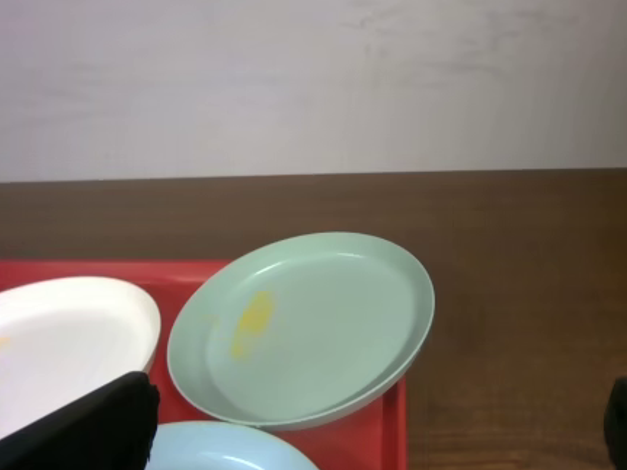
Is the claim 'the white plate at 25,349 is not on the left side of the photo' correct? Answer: no
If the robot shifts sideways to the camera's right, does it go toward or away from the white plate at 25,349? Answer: away from
